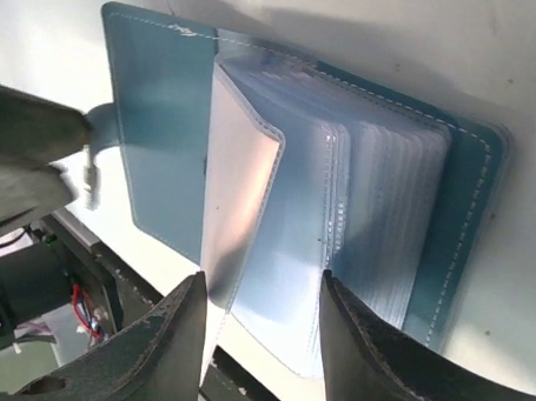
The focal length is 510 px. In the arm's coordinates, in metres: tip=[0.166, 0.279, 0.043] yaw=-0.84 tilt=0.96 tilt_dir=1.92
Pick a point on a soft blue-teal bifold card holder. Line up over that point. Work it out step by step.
Soft blue-teal bifold card holder: at (164, 48)
Spot straight below the gripper: (272, 280)
Gap right in the picture: about -0.090 m
Gap up in the picture: about 0.048 m
Picture right, in the arm's axes = (cos(yaw), sin(yaw)) = (cos(-0.84), sin(-0.84)) = (0.667, -0.745)
Picture up, in the arm's axes = (-sin(yaw), cos(yaw)) = (0.745, 0.667)
Move = gap right * picture right + gap up * picture up = -0.090 * (0.667, -0.745) + 0.048 * (0.745, 0.667) = (-0.024, 0.099) m
Target = tip + move = (0.166, 0.279) + (-0.024, 0.099) = (0.142, 0.378) m
Distance to move = sqrt((-0.024)^2 + 0.099^2) = 0.102 m
Lined up already (within 0.02 m)? 0.102 >= 0.02, so no
